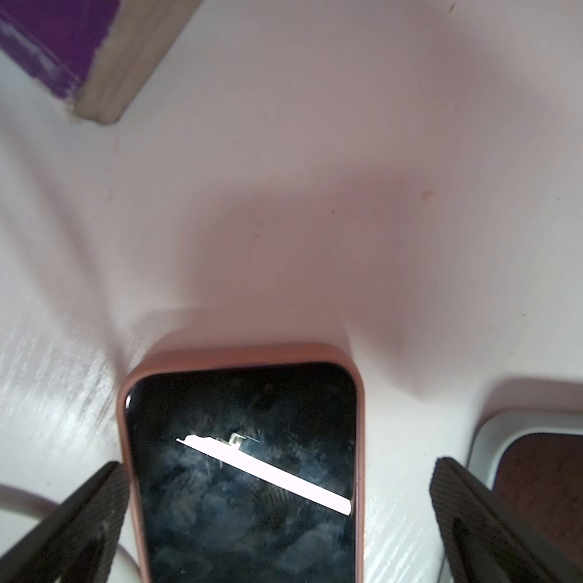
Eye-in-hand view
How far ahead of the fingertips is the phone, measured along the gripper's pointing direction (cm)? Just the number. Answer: 1.0
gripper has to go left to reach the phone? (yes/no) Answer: yes
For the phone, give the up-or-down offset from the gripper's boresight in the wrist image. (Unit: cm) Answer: up 0.7
